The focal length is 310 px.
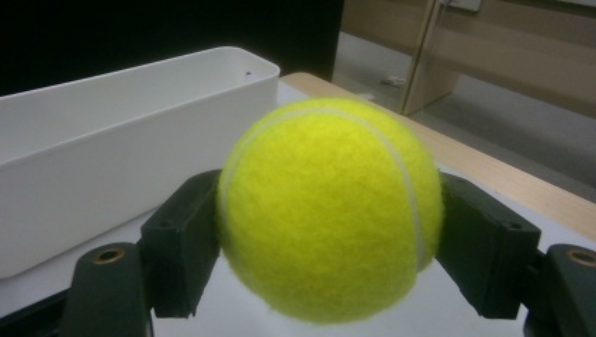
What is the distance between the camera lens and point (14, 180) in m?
0.187

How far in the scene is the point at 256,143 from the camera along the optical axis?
76 mm

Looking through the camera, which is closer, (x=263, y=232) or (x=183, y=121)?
(x=263, y=232)

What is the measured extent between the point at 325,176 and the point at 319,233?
1.3 cm

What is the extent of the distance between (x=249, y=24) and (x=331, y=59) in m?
0.404

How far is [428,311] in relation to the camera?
0.717 ft

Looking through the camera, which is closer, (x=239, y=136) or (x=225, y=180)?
(x=225, y=180)

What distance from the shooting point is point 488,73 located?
1455 millimetres

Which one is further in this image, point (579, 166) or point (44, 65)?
point (579, 166)

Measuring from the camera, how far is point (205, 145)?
278 mm

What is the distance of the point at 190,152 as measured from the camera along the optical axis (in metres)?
0.270

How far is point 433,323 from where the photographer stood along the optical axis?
0.696ft

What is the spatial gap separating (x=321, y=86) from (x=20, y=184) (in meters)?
0.446

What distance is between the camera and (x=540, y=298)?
6.2 centimetres

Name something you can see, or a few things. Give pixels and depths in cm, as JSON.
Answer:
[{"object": "tennis ball", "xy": [326, 211], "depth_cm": 6.8}, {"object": "bin", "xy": [106, 148], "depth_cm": 21.6}]

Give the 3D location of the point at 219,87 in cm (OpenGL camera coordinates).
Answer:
(-9.2, 9.5, -36.2)

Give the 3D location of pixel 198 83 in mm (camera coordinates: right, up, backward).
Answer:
(-110, 95, -341)

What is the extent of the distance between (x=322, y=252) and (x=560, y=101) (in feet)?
5.632
